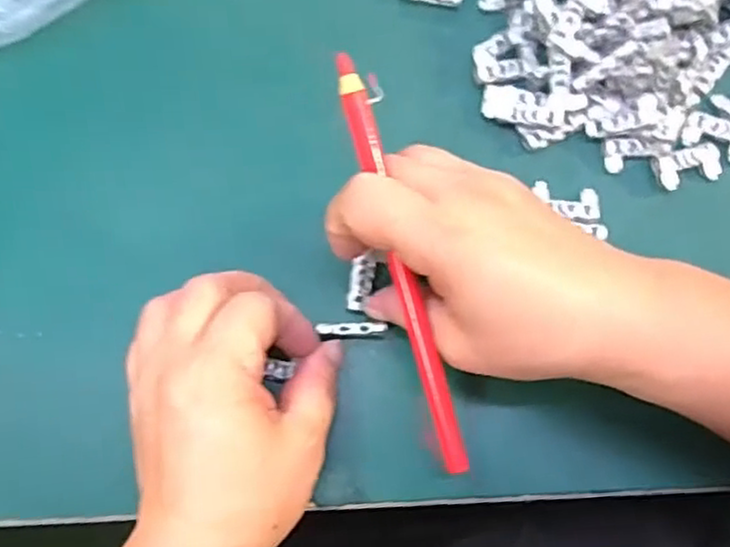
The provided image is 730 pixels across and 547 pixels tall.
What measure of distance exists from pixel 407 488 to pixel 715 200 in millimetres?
195

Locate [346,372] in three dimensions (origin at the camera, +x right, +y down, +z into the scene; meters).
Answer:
(-0.009, 0.046, 0.297)

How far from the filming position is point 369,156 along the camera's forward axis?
253 mm

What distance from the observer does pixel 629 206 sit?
315 mm

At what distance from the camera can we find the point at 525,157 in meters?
0.321

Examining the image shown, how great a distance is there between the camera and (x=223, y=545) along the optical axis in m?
0.219

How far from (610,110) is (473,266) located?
144mm

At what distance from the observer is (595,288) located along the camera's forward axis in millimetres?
227

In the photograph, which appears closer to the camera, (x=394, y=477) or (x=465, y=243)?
(x=465, y=243)

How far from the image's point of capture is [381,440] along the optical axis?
0.292 m

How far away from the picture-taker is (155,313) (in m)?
0.265

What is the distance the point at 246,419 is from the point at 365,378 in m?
0.079

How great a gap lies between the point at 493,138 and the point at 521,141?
1.3cm

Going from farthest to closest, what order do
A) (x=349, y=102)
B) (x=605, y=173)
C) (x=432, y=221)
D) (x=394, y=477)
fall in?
1. (x=605, y=173)
2. (x=394, y=477)
3. (x=349, y=102)
4. (x=432, y=221)

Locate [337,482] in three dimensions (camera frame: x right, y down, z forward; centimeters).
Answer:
(-1.2, 9.3, 28.6)

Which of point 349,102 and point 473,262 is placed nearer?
point 473,262

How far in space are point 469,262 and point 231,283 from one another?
99 mm

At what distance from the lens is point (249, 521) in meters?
0.225

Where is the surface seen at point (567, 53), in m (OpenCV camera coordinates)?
(0.092, -0.099, 0.313)

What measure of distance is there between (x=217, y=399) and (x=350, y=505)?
0.092m

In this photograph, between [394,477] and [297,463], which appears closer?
[297,463]

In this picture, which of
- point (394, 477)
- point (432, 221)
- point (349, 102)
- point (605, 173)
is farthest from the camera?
point (605, 173)

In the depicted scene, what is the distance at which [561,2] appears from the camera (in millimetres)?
318
